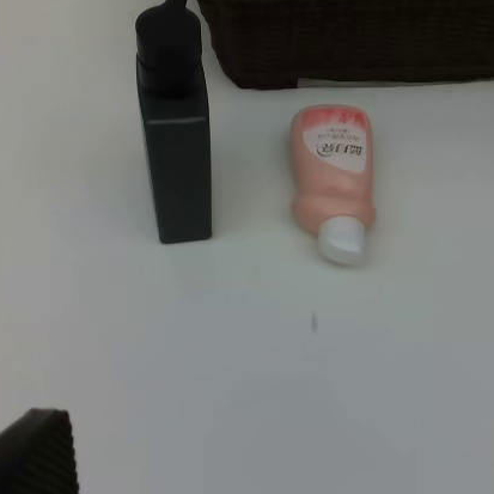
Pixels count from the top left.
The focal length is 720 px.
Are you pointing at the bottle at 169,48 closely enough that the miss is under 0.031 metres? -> No.
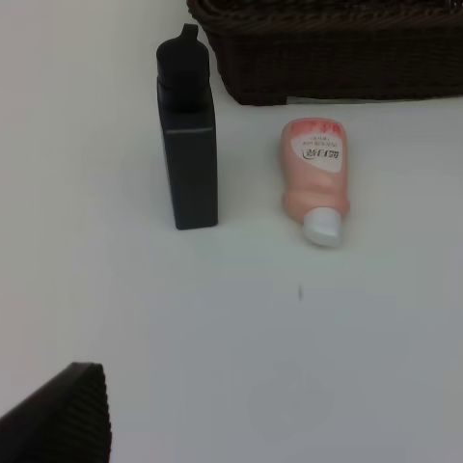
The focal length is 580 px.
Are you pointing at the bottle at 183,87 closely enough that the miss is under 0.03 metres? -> No.
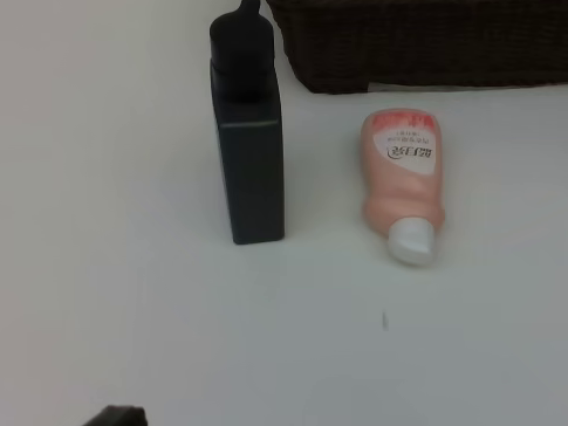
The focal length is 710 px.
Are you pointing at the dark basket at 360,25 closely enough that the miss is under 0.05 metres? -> Yes.
